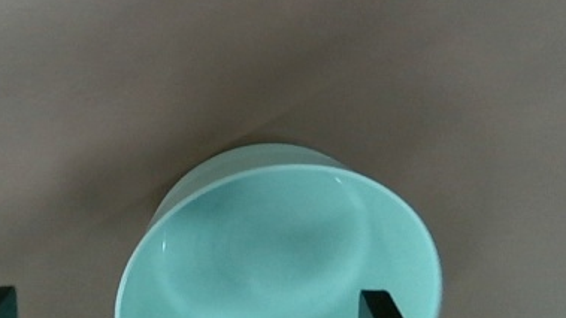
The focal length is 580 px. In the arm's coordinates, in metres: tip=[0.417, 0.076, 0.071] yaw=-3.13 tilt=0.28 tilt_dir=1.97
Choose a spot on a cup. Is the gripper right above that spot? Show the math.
Cup: at (247, 272)
Where the gripper would land: (183, 197)
Gap right in the image ≈ 0.026 m
Gap up in the image ≈ -0.049 m
Image right, in the arm's axes = (cos(yaw), sin(yaw)) = (cos(-3.13), sin(-3.13)) = (-1.000, -0.012)
Image up, in the arm's axes = (-sin(yaw), cos(yaw)) = (0.012, -1.000)
Move = gap right * image right + gap up * image up = 0.026 * (-1.000, -0.012) + (-0.049) * (0.012, -1.000) = (-0.027, 0.049) m
Target = tip + move = (0.417, 0.076) + (-0.027, 0.049) = (0.390, 0.125) m
Length of the move = sqrt((-0.027)^2 + 0.049^2) = 0.056 m
Lined up (within 0.02 m)? 0.056 >= 0.02, so no
